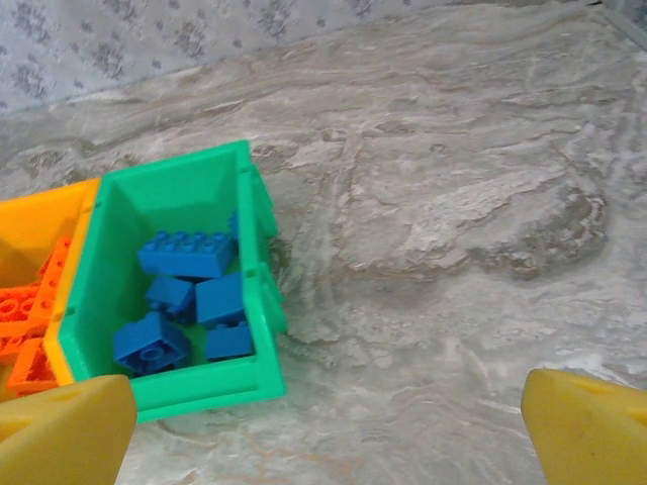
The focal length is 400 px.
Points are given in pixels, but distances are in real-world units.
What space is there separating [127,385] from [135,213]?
25.4cm

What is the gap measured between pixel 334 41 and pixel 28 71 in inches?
16.16

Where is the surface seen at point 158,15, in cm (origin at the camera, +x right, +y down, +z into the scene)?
(-21.0, -28.6, 49.1)

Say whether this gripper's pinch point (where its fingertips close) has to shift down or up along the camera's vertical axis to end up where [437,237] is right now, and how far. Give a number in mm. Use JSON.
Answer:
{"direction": "up", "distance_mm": 39}

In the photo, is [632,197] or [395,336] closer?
[395,336]

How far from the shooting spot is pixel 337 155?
390mm

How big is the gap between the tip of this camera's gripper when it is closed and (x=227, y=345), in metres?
0.17

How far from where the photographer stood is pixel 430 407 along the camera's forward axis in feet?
0.80

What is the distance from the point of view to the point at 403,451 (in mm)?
231

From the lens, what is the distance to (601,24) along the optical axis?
43.5cm

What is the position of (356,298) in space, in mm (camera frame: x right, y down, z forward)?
(23, 41, 295)

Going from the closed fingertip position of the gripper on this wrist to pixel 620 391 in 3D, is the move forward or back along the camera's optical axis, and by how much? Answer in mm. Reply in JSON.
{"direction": "back", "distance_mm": 17}

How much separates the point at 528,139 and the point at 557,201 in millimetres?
75

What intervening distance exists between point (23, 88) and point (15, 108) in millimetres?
40

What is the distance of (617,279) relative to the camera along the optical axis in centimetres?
26.7

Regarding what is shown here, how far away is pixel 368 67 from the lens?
0.47m

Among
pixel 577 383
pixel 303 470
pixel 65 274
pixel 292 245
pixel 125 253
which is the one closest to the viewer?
pixel 577 383

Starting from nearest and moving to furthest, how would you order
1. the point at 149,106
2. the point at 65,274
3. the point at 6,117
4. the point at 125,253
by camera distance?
the point at 65,274 → the point at 125,253 → the point at 149,106 → the point at 6,117

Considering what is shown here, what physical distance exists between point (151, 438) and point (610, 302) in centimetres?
31.9

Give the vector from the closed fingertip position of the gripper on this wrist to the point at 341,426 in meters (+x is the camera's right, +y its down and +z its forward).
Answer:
(0.009, 0.080, 0.152)

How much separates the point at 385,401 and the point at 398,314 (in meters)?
0.06

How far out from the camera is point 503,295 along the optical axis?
0.28 metres

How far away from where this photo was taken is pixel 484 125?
37.5 cm

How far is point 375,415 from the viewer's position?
245 mm

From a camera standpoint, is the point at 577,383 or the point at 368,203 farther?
the point at 368,203

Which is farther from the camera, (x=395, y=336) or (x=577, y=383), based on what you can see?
(x=395, y=336)

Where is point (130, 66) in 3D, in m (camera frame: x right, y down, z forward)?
(-0.266, -0.243, 0.536)
